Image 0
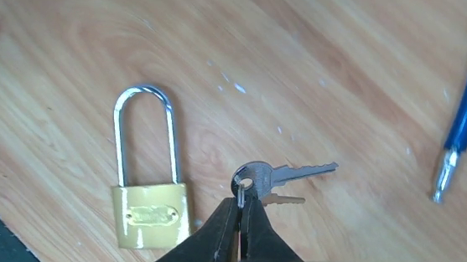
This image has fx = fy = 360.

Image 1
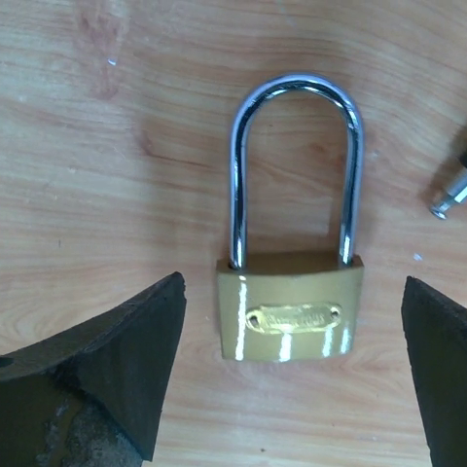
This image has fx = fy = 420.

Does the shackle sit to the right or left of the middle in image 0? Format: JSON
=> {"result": "left"}
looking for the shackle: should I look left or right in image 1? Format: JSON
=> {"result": "right"}
